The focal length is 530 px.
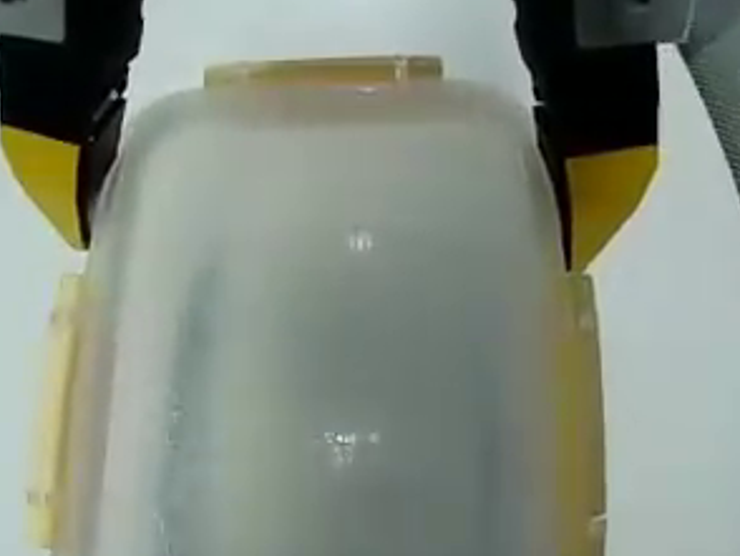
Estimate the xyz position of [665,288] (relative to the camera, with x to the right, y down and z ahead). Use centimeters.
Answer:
(11.5, 0.1, 18.4)

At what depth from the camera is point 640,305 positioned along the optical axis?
7.15 inches

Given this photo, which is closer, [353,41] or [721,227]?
[721,227]

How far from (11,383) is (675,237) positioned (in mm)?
277

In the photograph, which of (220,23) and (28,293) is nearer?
(28,293)

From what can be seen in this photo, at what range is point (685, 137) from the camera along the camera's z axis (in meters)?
0.215

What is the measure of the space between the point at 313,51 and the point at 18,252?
164 mm

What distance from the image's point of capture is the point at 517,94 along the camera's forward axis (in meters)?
0.223

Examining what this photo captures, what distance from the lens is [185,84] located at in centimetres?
23.3

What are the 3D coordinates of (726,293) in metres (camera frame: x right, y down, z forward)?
(0.146, 0.001, 0.183)

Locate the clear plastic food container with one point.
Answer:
[323, 444]

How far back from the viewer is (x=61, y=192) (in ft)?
0.341

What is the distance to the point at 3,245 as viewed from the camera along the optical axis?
0.666ft

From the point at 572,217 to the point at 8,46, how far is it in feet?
0.380

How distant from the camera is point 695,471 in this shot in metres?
0.156

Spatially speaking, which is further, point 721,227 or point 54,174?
point 721,227

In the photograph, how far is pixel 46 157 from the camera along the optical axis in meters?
0.097

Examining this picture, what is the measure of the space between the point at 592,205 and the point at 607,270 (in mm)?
98
